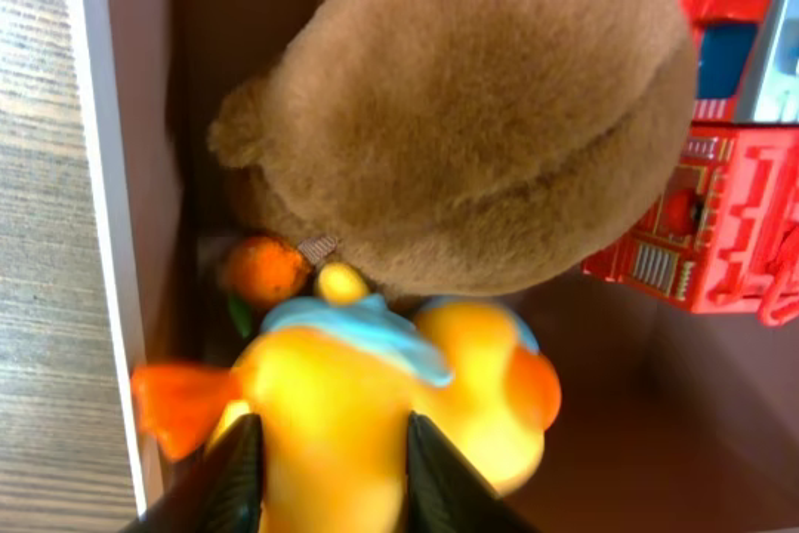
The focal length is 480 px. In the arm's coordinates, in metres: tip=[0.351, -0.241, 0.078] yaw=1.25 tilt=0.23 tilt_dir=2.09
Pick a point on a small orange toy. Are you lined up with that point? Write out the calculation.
Small orange toy: pixel (270, 268)
Where the gripper would land: (333, 437)
Error right in the picture ~ -0.010 m
Error up in the picture ~ 0.022 m
Picture right, in the arm's axes = (cos(yaw), sin(yaw)) = (cos(1.25), sin(1.25)) = (0.315, 0.949)
Picture up, in the arm's axes = (-sin(yaw), cos(yaw)) = (-0.949, 0.315)
Move = error right * picture right + error up * picture up = -0.010 * (0.315, 0.949) + 0.022 * (-0.949, 0.315) = (-0.024, -0.003) m
Target = tip + move = (0.351, -0.241) + (-0.024, -0.003) = (0.327, -0.244) m
Distance to move = sqrt((-0.024)**2 + (-0.003)**2) = 0.024 m
Lined up (within 0.02 m)? 0.024 >= 0.02, so no
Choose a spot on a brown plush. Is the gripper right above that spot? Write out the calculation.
Brown plush: pixel (453, 135)
Where the gripper would land: (333, 437)
Error right in the picture ~ 0.028 m
Error up in the picture ~ 0.058 m
Picture right, in the arm's axes = (cos(yaw), sin(yaw)) = (cos(1.25), sin(1.25)) = (0.315, 0.949)
Picture up, in the arm's axes = (-sin(yaw), cos(yaw)) = (-0.949, 0.315)
Move = error right * picture right + error up * picture up = 0.028 * (0.315, 0.949) + 0.058 * (-0.949, 0.315) = (-0.046, 0.045) m
Target = tip + move = (0.351, -0.241) + (-0.046, 0.045) = (0.305, -0.196) m
Distance to move = sqrt((-0.046)**2 + 0.045**2) = 0.064 m
Lined up (within 0.02 m)? 0.064 >= 0.02, so no
